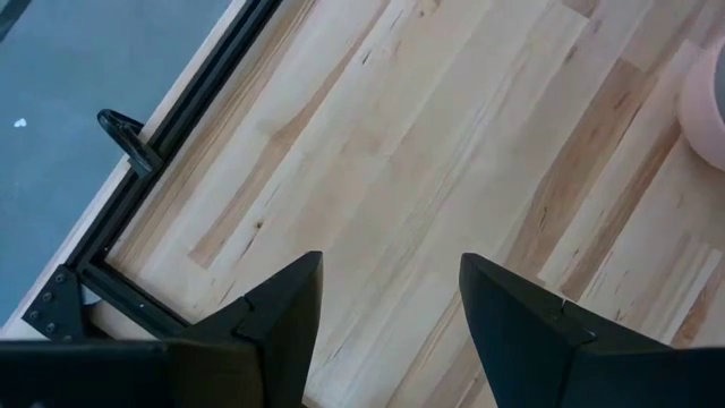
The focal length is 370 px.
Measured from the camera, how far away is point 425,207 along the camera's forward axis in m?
0.358

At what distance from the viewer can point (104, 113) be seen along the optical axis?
0.338 metres

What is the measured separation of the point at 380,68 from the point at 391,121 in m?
0.057

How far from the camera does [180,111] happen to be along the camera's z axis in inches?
14.39

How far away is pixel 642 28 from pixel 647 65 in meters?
0.038

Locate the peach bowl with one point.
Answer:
(708,103)

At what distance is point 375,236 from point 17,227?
148.6 cm

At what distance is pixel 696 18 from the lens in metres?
0.365

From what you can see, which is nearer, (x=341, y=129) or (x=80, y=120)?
(x=341, y=129)

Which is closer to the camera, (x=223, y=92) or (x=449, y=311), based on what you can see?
(x=449, y=311)

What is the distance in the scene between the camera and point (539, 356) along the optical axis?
6.9cm

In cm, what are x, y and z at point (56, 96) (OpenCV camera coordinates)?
(-107.9, -38.6, 126.6)

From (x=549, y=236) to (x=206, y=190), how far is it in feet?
1.115

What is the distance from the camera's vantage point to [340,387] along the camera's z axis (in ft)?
1.135

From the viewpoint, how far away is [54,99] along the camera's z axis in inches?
49.79

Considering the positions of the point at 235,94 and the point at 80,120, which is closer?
the point at 235,94

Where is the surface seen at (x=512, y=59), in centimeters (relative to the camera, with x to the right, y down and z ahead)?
(14.9, -15.0, 36.8)

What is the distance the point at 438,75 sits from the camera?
0.369 m
